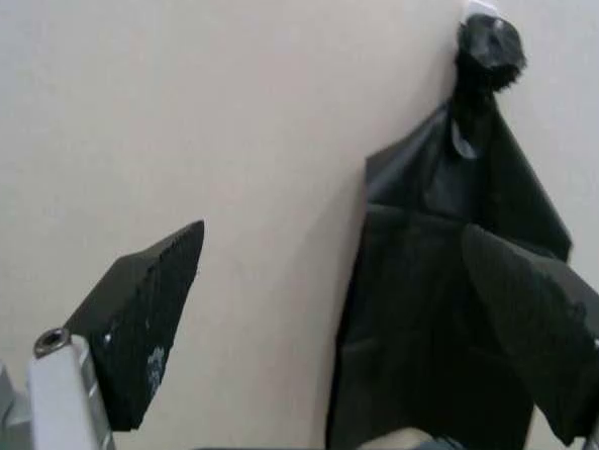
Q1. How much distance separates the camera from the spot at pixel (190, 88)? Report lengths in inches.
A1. 14.6 in

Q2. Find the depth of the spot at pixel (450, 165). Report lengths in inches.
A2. 16.1 in

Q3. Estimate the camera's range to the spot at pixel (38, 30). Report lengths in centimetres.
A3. 34.1 cm

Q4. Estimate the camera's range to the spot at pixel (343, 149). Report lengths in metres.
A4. 0.407 m

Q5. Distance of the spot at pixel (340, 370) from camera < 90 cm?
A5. yes

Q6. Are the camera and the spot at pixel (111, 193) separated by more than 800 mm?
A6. no

